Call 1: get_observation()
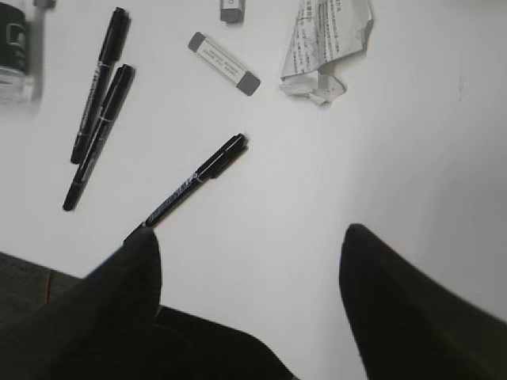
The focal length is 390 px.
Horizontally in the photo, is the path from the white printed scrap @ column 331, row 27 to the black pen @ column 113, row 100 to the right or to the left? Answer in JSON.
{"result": "left"}
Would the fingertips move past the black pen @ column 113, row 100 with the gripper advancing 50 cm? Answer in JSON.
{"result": true}
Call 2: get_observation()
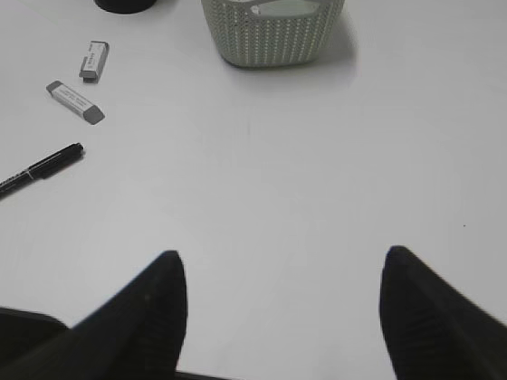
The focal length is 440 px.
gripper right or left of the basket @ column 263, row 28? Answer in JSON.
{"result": "right"}
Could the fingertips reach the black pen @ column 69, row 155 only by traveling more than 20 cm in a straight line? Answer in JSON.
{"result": true}
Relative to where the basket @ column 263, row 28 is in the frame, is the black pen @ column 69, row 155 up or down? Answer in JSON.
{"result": "down"}
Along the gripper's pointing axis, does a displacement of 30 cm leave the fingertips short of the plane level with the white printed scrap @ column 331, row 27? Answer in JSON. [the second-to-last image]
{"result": false}
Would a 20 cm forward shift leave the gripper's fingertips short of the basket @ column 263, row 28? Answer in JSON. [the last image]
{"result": true}
